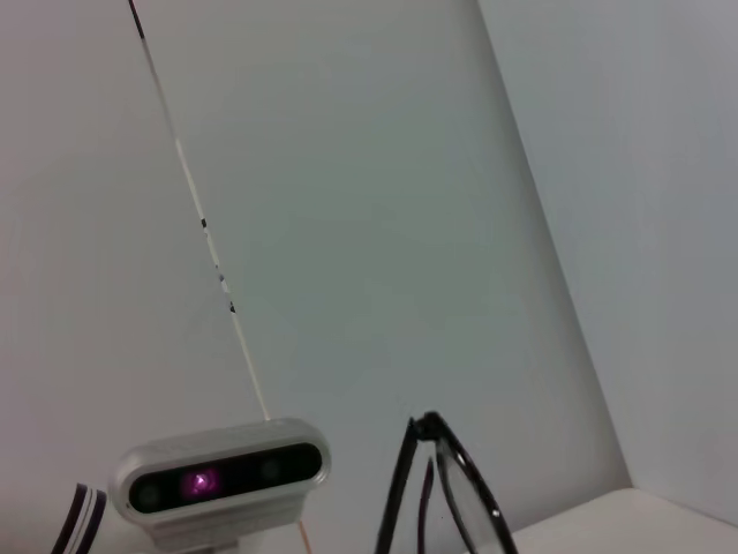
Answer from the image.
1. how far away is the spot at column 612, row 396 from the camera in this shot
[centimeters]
The spot at column 612, row 396 sits about 82.1 cm away.
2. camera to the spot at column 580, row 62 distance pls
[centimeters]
About 68.4 cm.
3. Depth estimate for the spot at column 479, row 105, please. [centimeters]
78.7 cm, roughly.
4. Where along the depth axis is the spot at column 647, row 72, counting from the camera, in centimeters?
Looks like 60.9 cm.
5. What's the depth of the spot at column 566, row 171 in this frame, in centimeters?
Somewhere near 75.2 cm.
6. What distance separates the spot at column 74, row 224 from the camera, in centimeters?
Approximately 67.7 cm.
